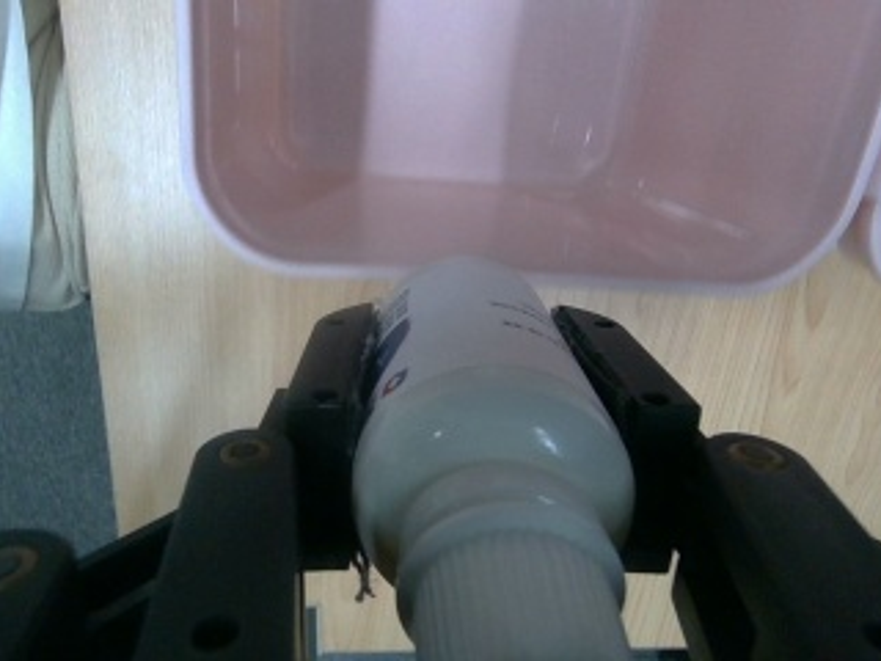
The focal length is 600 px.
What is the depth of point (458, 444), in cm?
6.6
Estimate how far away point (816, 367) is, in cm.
31.3
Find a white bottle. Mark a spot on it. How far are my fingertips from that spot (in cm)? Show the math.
Where the fingertips would meet: at (451, 365), depth ≈ 11.2 cm
White bottle: at (491, 480), depth ≈ 6.2 cm
Forward = object depth - fingertip depth = 6.2 - 11.2 = -5.0 cm
Right of the fingertips ≈ 0.0 cm
Down from the fingertips ≈ 0.9 cm
Total distance = √(forward² + right² + down²) = √((-5.0)² + 0.0² + 0.9²) = 5.1 cm
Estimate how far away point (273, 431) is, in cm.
7.6
